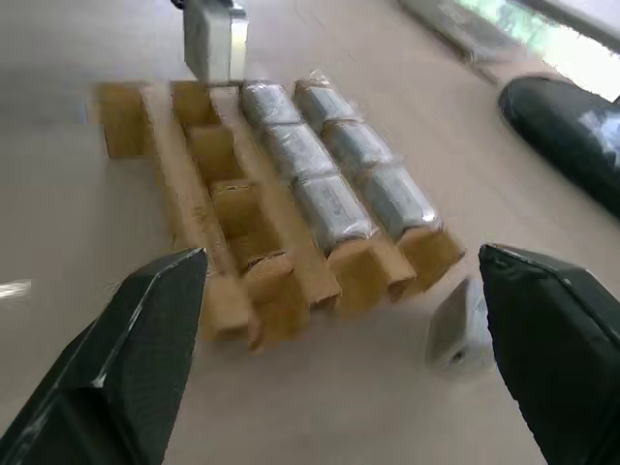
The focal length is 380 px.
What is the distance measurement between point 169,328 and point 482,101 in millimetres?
449

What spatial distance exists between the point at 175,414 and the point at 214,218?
0.127 metres

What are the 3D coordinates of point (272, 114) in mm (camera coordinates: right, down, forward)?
(-21, -75, 243)

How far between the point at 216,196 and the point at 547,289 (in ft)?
0.512

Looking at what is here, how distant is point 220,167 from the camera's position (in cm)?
23.4

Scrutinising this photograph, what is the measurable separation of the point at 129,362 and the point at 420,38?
1.847 feet

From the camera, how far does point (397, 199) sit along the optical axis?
0.729ft

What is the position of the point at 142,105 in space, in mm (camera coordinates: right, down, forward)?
(-101, -79, 236)

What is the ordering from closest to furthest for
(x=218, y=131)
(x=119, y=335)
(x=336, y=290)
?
(x=119, y=335) < (x=336, y=290) < (x=218, y=131)

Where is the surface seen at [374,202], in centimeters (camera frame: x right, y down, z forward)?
(4.1, -1.7, 22.7)

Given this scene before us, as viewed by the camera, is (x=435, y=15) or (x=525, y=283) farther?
(x=435, y=15)

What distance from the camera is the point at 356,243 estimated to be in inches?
7.53

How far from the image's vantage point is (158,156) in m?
0.221

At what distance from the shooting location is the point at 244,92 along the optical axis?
0.841 ft

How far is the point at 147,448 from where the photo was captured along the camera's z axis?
6.5cm

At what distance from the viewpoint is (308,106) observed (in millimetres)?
276

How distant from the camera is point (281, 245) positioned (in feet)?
0.633

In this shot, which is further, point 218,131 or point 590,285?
point 218,131

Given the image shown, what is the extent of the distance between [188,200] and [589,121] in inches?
16.13

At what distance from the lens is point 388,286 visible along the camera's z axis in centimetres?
19.1

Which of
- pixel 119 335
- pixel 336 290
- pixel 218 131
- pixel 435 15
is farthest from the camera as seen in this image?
pixel 435 15

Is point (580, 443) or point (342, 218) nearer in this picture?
point (580, 443)

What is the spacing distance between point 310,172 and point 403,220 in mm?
59
